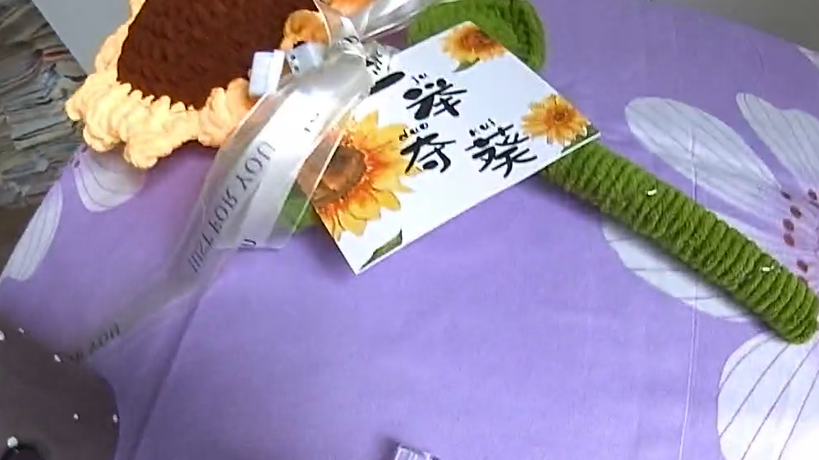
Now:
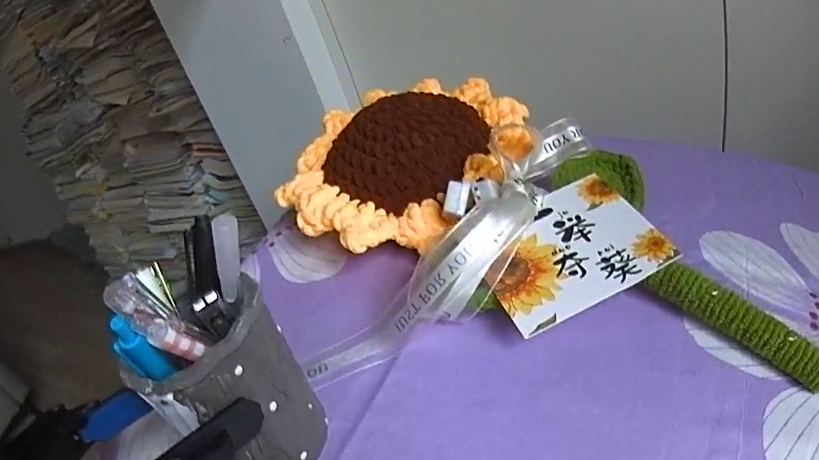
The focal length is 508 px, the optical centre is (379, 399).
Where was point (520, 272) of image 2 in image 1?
[350, 170]
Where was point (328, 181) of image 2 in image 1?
[119, 78]
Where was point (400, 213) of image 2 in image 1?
[201, 105]
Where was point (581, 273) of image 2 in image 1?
[442, 166]
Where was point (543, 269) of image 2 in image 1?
[385, 163]
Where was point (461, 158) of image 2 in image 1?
[280, 21]
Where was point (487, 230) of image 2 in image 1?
[294, 115]
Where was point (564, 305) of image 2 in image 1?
[415, 217]
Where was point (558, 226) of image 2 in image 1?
[410, 96]
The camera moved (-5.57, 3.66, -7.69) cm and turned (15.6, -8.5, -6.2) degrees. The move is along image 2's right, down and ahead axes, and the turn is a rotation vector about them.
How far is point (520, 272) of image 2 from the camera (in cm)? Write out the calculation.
Match in image 1: (350, 170)
Lens distortion: too large to triangulate
Depth by eye ≈ 27.4 cm
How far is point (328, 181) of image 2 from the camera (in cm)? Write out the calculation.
Match in image 1: (119, 78)
Lens distortion: too large to triangulate
Depth by eye ≈ 35.6 cm
